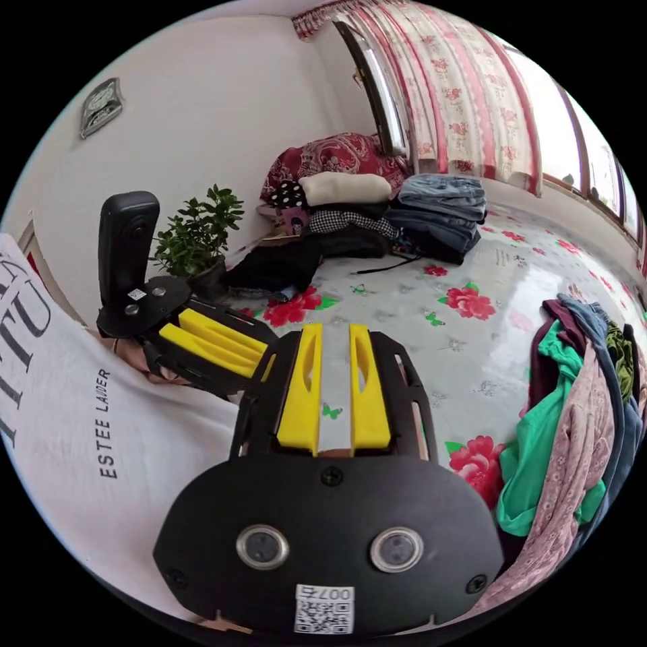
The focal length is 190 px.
Q: Straight-line distance, point <430, 288> to point <230, 249>? [centimetres]
A: 134.1 cm
Q: I need the actual distance from point <401, 422> to point <241, 197>, not the on-screen one. [centimetres]
A: 160.3 cm
Q: Given 60 cm, is point <290, 164> nearer the camera than that? Answer yes or no.
A: no
